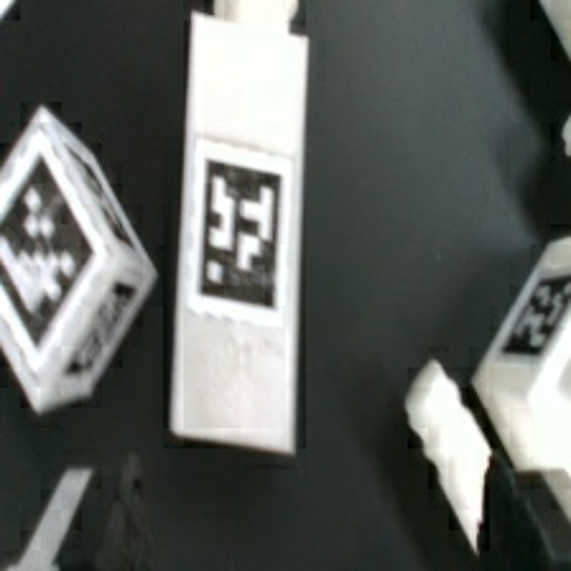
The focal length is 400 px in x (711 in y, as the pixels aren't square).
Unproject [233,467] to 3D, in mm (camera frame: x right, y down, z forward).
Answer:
(-18, 34, 129)

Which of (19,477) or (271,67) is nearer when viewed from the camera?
(271,67)

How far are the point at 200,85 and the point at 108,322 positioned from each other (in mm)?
47

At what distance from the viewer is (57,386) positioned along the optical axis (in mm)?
105

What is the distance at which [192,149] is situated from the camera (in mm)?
103

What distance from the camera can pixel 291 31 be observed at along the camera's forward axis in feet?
0.445

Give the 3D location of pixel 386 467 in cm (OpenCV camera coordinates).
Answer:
(3.2, 3.4, 13.2)

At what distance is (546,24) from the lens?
14.0cm

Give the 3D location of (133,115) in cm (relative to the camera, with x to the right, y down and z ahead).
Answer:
(-5.1, -3.0, 13.2)

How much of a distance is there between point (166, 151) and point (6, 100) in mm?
53

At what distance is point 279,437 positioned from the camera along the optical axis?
0.330 feet

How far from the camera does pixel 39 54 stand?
0.132m

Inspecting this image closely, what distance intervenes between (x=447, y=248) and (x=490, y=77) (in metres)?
0.037

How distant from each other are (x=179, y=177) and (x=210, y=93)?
0.033m

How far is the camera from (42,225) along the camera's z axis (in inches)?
3.97

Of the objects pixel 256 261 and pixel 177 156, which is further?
pixel 177 156

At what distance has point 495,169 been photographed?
137 mm

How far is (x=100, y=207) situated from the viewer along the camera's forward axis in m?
0.111

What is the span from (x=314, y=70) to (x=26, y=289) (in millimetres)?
91

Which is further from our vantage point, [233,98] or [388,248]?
[388,248]
